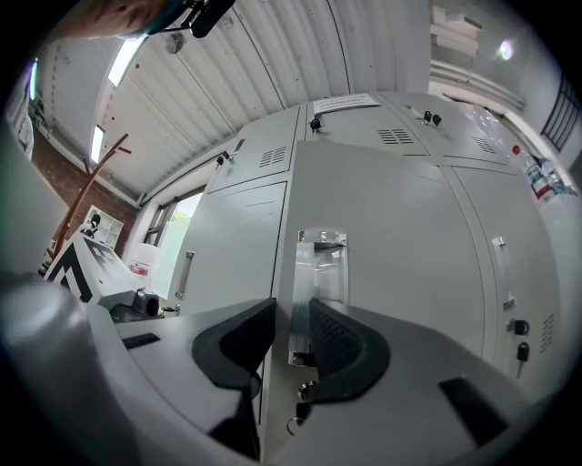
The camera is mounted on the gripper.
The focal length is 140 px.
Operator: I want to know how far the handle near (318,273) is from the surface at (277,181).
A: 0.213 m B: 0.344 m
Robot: A
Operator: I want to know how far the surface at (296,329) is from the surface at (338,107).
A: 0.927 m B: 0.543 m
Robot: B
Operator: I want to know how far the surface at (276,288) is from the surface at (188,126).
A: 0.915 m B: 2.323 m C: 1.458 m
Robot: B
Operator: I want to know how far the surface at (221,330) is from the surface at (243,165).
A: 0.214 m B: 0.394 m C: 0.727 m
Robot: B
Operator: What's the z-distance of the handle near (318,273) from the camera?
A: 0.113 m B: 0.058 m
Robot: A
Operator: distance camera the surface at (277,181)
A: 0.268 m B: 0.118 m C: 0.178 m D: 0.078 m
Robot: A
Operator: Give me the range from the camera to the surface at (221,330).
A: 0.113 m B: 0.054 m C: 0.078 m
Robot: B
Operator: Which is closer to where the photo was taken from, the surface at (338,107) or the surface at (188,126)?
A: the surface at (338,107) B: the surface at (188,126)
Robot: A
